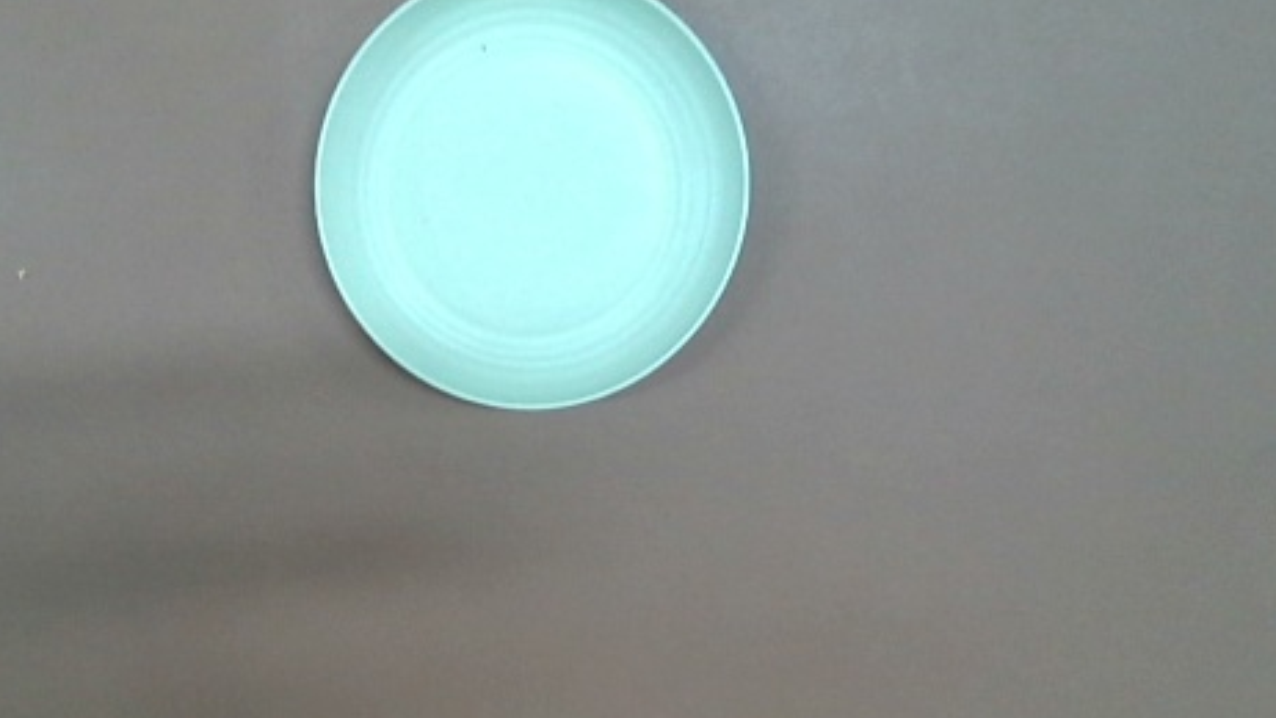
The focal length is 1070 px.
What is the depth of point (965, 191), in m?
0.567
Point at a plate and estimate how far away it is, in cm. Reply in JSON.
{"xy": [534, 161], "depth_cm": 56.2}
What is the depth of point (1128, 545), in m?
0.618
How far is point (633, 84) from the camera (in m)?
0.550
